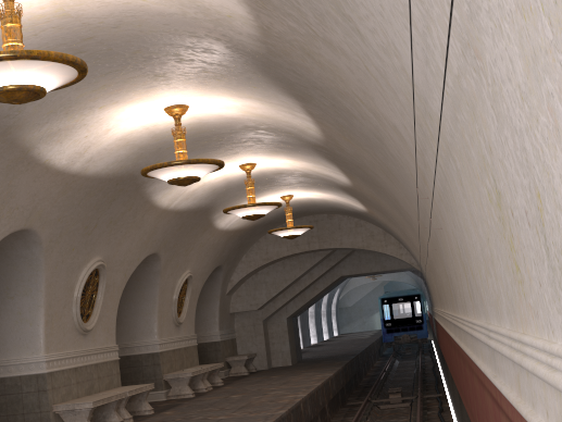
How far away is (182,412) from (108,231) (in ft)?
10.9

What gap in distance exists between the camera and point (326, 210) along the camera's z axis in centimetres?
2461

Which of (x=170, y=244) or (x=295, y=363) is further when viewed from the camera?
(x=295, y=363)

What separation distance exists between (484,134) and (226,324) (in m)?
24.0

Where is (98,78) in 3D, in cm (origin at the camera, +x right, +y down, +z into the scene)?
(-186, -134, 977)

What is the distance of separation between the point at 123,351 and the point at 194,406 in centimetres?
305

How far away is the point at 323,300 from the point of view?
54059 mm

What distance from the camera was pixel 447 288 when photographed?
947 cm

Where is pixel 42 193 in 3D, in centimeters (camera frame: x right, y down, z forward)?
(-296, -22, 1189)

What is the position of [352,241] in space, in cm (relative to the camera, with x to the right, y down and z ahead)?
(188, 82, 2551)

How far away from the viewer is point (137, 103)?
36.2ft

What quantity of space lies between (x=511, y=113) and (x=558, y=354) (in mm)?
501

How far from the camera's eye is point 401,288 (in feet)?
210

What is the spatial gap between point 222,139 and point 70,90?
14.1 ft

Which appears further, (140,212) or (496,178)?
(140,212)

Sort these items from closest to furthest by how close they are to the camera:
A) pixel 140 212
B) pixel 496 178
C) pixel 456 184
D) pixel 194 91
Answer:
pixel 496 178 < pixel 456 184 < pixel 194 91 < pixel 140 212

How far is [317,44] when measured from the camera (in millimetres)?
6326

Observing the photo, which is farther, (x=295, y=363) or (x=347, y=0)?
(x=295, y=363)

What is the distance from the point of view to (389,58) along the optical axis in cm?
432

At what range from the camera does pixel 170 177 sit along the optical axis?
11309mm

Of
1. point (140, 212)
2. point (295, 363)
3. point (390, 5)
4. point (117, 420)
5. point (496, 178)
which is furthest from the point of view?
point (295, 363)

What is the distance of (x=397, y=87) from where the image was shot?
4.72 meters

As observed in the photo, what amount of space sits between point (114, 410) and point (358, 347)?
22250 mm
